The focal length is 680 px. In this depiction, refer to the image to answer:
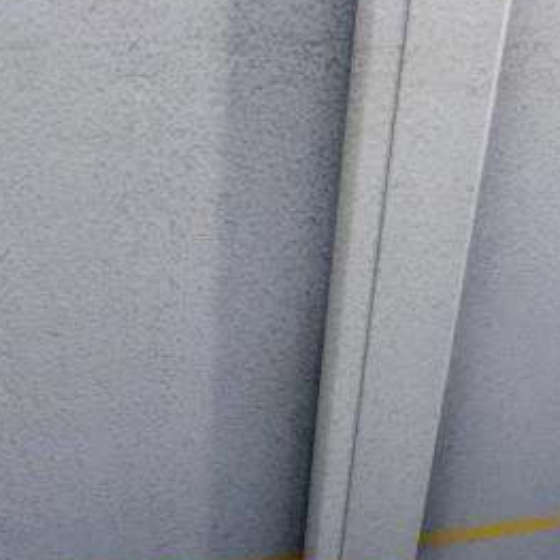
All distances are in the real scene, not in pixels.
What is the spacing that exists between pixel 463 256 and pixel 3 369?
2008 mm

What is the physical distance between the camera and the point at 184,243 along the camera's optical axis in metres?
2.84

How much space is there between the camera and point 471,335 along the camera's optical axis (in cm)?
353

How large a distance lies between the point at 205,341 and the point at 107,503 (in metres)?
0.92

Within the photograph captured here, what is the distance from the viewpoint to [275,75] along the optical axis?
277 centimetres

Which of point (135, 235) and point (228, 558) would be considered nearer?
point (135, 235)

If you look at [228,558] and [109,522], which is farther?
[228,558]

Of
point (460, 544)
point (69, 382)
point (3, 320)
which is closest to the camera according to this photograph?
point (3, 320)

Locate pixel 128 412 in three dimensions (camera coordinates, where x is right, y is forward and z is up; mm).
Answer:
(-696, 2984, -602)

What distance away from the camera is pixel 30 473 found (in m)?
2.90

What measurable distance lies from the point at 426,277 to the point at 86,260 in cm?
144

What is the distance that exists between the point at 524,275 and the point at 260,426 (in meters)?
1.46

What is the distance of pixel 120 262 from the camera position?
9.05 feet

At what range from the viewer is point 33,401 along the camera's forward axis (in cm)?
280

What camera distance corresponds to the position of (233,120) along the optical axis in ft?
9.05

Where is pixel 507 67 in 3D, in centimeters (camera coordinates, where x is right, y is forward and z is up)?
(92, 314, 89)

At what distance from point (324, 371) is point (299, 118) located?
1.16m

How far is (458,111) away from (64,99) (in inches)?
59.9

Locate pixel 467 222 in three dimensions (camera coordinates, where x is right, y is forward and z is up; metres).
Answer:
(0.74, 3.03, 0.23)

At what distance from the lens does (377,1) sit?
2.67 metres

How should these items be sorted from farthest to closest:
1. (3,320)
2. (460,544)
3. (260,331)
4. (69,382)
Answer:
(460,544), (260,331), (69,382), (3,320)

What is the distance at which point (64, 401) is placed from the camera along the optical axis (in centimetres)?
285

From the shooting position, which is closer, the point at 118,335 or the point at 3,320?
the point at 3,320
